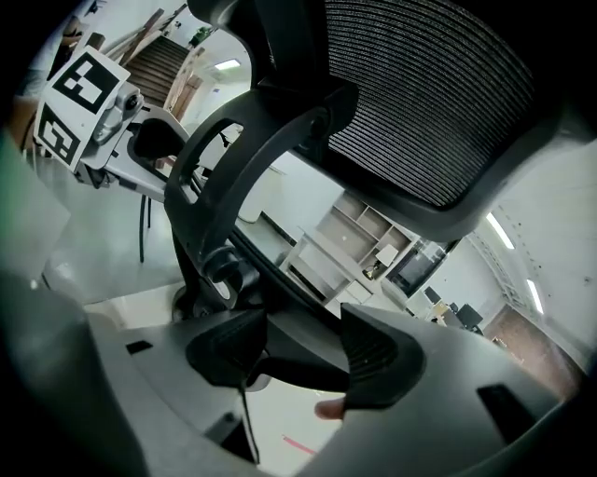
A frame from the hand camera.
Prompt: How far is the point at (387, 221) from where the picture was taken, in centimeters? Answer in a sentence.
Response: The distance between the lens and the point at (387, 221) is 128.9 cm.

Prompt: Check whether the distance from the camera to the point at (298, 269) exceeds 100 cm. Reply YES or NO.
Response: YES

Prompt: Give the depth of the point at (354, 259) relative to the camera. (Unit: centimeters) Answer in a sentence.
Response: The estimated depth of the point at (354, 259) from the camera is 150.4 cm.

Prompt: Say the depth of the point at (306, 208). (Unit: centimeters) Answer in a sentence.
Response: The z-distance from the camera to the point at (306, 208) is 171.4 cm.

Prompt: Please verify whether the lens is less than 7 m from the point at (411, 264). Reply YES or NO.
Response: YES

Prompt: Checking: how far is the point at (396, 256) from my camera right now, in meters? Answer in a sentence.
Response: The depth of the point at (396, 256) is 1.275 m.

